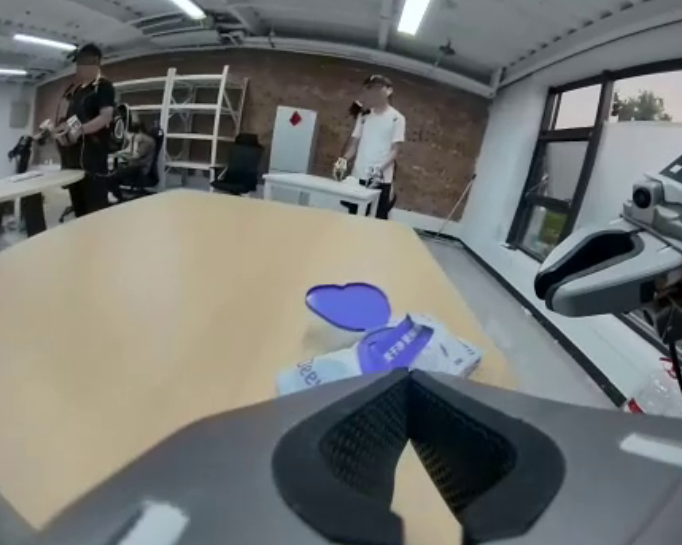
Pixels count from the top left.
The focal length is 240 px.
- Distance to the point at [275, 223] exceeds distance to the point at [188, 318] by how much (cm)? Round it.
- Roughly 43 cm
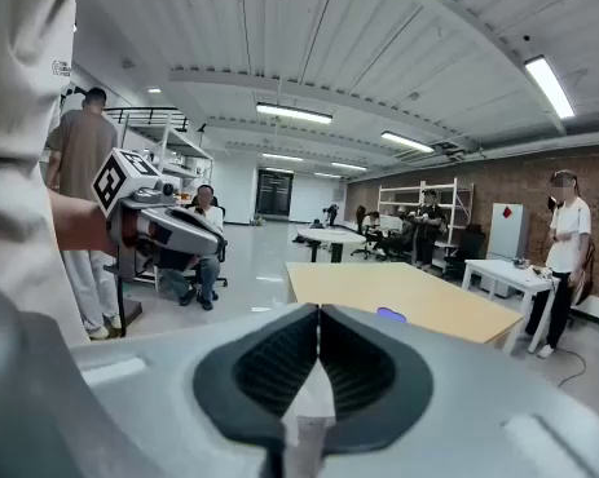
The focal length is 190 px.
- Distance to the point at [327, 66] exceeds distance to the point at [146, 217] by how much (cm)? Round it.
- Roughly 165 cm
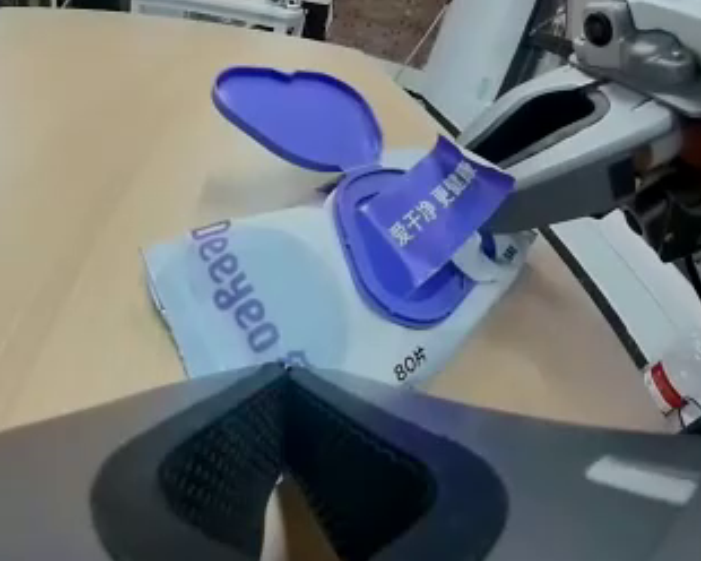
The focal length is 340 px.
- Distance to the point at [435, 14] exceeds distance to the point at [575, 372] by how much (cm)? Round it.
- Roughly 291 cm
